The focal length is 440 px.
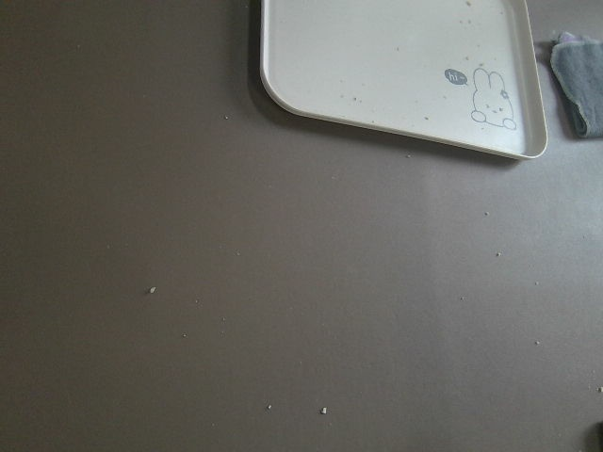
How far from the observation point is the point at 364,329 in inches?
13.01

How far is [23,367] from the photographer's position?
242 millimetres

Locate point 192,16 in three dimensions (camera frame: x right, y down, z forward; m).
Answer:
(-0.083, -0.161, 0.331)

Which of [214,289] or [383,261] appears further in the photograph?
[383,261]

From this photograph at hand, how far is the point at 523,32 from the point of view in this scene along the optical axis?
19.07 inches

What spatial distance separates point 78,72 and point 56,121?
0.039 meters

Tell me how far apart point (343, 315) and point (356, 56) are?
22.4 cm

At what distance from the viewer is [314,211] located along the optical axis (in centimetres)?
33.6

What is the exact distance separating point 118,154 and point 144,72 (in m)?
0.065

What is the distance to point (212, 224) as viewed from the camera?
0.991ft

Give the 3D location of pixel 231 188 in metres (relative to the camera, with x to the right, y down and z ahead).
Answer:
(-0.050, -0.028, 0.313)

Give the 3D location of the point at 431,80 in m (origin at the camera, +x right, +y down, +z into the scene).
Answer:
(0.123, -0.140, 0.414)

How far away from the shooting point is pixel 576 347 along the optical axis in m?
0.415

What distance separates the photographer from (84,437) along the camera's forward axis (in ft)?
0.807

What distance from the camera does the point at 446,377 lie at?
1.149ft

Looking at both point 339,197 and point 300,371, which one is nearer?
point 300,371

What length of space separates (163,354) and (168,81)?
0.188 m

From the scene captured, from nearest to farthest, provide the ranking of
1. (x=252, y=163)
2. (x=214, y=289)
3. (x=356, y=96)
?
(x=214, y=289), (x=252, y=163), (x=356, y=96)

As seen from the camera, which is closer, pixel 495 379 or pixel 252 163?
pixel 252 163

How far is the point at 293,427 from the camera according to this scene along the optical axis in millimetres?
294

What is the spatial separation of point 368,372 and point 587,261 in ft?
0.928

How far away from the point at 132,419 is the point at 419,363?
0.690 feet

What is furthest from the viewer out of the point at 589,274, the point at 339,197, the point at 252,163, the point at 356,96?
the point at 589,274
